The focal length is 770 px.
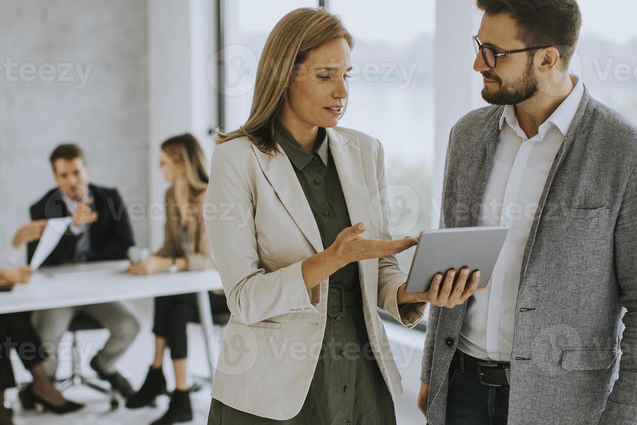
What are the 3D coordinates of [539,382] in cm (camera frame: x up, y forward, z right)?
(-36, 164, 47)

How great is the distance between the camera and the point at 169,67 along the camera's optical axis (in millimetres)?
6074

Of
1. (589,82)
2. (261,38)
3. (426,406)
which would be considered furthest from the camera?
(261,38)

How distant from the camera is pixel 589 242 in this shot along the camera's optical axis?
1596mm

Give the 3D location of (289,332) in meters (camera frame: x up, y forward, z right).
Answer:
(-0.27, 1.75, -0.07)

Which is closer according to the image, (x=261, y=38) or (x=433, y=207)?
(x=433, y=207)

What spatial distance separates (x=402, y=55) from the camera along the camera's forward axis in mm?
4787

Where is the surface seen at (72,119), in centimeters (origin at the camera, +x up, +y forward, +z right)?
(72, 585, -190)

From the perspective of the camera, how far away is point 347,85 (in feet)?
5.94

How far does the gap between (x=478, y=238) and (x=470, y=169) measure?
0.30 metres

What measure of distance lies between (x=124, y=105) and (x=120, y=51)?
429 mm

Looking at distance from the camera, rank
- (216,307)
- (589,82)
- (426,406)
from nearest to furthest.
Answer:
(426,406) < (589,82) < (216,307)

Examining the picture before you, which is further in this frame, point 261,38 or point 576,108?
point 261,38

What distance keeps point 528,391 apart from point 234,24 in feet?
16.0

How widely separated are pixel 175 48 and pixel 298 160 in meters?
4.49

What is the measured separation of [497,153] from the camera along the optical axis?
180 centimetres

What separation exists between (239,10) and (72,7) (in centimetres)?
128

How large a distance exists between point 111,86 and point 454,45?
3.16 meters

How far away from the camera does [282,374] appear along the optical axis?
5.75 ft

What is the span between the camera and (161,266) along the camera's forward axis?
4.19m

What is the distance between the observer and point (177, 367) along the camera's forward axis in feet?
13.2

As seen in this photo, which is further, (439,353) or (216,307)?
(216,307)

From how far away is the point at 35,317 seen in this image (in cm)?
408
